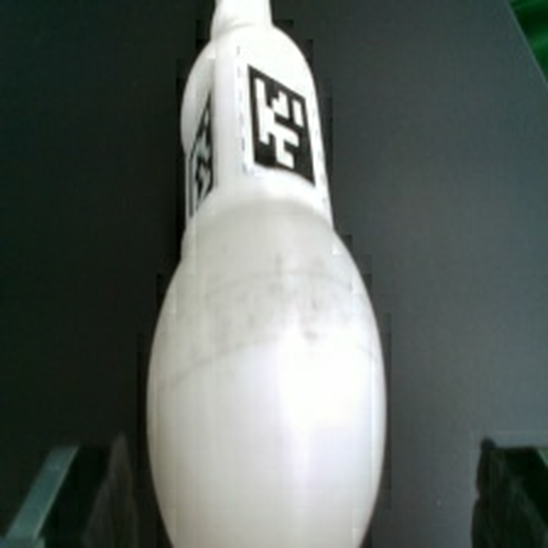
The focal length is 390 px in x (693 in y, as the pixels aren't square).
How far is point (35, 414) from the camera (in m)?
0.132
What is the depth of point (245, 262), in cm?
8.2
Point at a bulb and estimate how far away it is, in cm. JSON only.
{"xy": [265, 409], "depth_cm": 7.5}
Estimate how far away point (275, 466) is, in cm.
7.5
